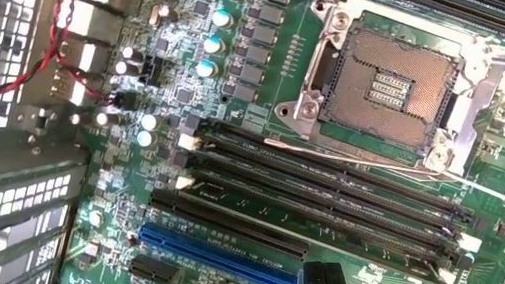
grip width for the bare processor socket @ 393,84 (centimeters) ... 6
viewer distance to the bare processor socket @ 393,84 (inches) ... 8
